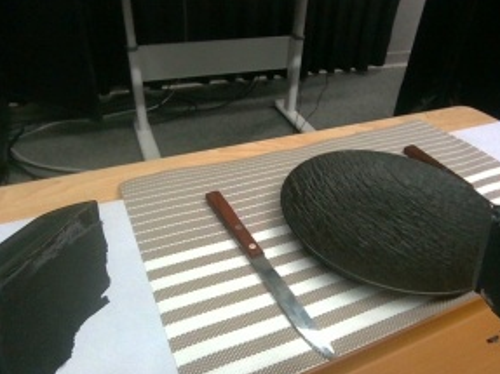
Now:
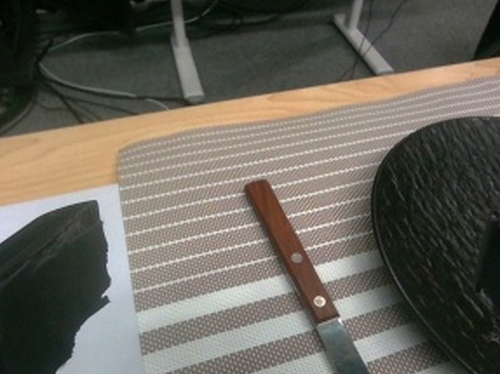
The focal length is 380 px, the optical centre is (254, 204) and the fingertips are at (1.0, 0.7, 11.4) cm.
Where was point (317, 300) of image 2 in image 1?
[251, 245]
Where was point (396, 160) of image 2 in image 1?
[297, 175]
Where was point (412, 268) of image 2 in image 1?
[304, 225]
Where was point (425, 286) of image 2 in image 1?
[311, 233]
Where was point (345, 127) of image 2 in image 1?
[270, 163]
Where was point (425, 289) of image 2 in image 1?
[311, 234]
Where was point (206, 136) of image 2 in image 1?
[178, 172]
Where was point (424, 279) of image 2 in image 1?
[311, 230]
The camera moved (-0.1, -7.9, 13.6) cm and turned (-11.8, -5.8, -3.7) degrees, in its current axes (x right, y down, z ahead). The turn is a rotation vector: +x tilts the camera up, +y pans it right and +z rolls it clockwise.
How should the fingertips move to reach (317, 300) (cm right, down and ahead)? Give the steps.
In image 1: (251, 245)
Lens distortion: small
With the camera's turn undone = (251, 245) rotated by (11.8, 5.8, 3.7) degrees = (290, 167)
Disparity in y = 167 - 300 = -133 px
Pixels from centre = 167 - 204 = -37 px
Depth = (focal length * move down - pixels from centre * move ahead) / disparity = (380 * (-7.9) - (-37) * 13.6) / (-133) = (-3002 - (-503.2)) / (-133) = -2498.8 / (-133) = 18.8 cm
Right of the camera = (x - centre x) * depth / focal length = (317 - 254) * 18.8 / 380 = 3.1 cm
Down from the camera = (y - centre y) * depth / focal length = (300 - 204) * 18.8 / 380 = 4.7 cm
From the fingertips = (right, down, depth) - fingertips = (3.1, 4.7, 18.8) - (1.0, 0.7, 11.4) = (2.1, 4.0, 7.4) cm
Is that point where the fingertips would close? no
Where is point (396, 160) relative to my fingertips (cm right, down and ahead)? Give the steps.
In image 1: (297, 175)
Lens distortion: small
With the camera's turn undone = (297, 175) rotated by (11.8, 5.8, 3.7) degrees = (344, 97)
Disparity in y = 97 - 160 = -63 px
Pixels from centre = 97 - 204 = -107 px
Depth = (focal length * move down - pixels from centre * move ahead) / disparity = (380 * (-7.9) - (-107) * 13.6) / (-63) = (-3002 - (-1455.2)) / (-63) = -1546.8 / (-63) = 24.6 cm
Right of the camera = (x - centre x) * depth / focal length = (396 - 254) * 24.6 / 380 = 9.2 cm
Down from the camera = (y - centre y) * depth / focal length = (160 - 204) * 24.6 / 380 = -2.8 cm
From the fingertips = (right, down, depth) - fingertips = (9.2, -2.8, 24.6) - (1.0, 0.7, 11.4) = (8.2, -3.5, 13.2) cm
Is that point where the fingertips would close? no
